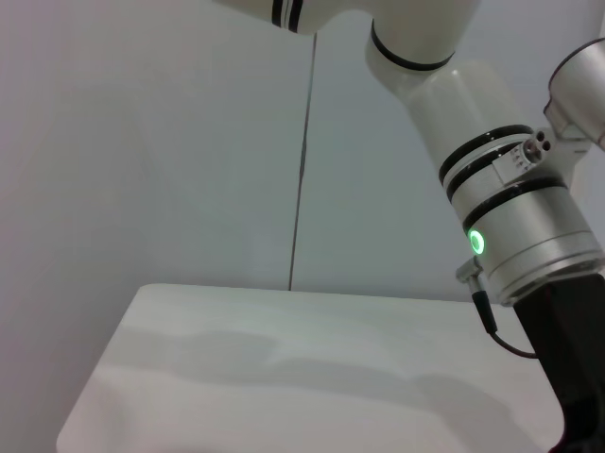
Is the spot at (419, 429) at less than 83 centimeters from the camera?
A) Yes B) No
A
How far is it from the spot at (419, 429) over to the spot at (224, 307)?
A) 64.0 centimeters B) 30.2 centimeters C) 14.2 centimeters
B
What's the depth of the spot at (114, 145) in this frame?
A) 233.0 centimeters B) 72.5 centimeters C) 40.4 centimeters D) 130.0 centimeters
B
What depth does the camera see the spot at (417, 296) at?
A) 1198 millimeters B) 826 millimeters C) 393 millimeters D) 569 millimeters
B
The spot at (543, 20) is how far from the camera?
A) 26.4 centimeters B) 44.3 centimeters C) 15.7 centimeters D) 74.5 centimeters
D
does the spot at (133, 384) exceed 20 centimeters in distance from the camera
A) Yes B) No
A
